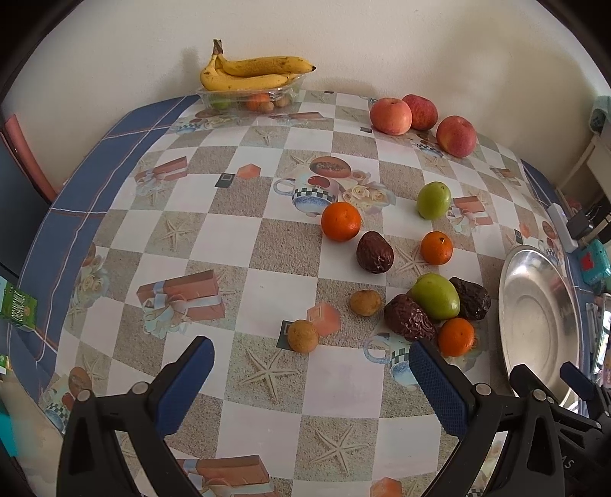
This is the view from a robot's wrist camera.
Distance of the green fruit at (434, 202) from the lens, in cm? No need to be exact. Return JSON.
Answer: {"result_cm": 23}
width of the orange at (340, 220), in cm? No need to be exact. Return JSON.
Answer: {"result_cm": 4}
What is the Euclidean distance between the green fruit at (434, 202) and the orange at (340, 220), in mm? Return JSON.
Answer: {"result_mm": 114}
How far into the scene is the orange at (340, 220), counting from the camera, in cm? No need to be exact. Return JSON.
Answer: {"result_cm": 21}
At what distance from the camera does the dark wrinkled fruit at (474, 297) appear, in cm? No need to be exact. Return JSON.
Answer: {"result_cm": 19}
